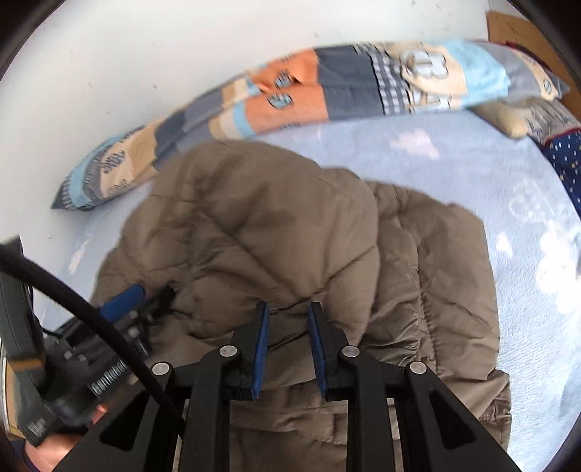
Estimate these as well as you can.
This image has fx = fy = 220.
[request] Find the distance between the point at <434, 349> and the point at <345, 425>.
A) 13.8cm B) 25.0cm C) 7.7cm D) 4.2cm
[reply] C
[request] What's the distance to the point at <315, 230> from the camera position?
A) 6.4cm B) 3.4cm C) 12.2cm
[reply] C
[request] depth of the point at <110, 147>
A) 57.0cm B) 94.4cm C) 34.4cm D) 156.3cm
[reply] A
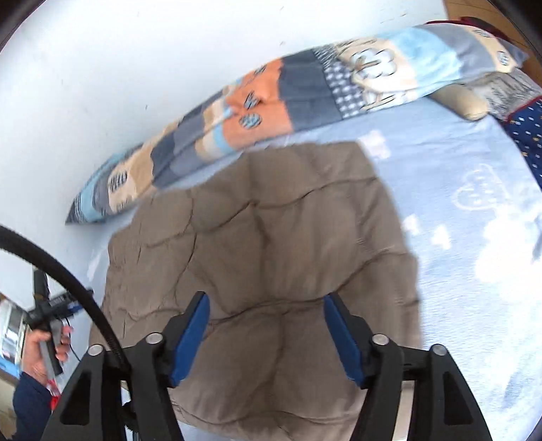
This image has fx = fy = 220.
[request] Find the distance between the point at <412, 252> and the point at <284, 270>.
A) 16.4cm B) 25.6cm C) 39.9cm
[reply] A
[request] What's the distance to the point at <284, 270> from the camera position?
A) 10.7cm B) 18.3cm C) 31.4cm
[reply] B
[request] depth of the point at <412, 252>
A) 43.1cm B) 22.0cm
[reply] B
